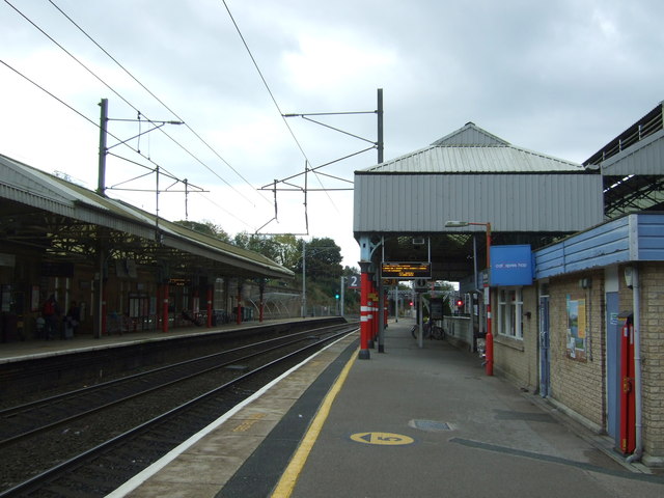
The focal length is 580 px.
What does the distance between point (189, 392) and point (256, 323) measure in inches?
1144

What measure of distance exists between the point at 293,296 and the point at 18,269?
1745 inches

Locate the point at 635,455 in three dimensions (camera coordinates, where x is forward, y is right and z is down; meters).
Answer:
(6.45, 3.38, 2.30)

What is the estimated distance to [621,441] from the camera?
22.1ft

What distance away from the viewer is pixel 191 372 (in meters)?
17.0

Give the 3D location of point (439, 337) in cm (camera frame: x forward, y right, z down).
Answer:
(3117, 578, 477)

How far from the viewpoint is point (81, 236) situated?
1797 centimetres

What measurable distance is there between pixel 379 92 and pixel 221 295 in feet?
79.0

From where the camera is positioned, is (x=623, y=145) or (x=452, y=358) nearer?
(x=452, y=358)

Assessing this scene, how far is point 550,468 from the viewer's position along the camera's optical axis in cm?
597

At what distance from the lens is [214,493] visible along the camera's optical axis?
5023 millimetres

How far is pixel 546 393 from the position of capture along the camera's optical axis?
10.8 metres

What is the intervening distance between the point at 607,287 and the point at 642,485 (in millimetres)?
2722

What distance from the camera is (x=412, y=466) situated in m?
5.89

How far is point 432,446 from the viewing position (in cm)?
679

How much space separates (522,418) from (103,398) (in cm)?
831

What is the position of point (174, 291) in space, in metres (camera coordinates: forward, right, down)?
(33.09, -8.98, 2.40)

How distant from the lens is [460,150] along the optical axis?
69.8 ft

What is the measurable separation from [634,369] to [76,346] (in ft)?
47.1

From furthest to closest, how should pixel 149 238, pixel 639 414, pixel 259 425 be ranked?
1. pixel 149 238
2. pixel 259 425
3. pixel 639 414

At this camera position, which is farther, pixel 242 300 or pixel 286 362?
pixel 242 300

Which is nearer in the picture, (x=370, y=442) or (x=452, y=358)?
(x=370, y=442)

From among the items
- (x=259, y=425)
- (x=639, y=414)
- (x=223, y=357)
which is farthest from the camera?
(x=223, y=357)
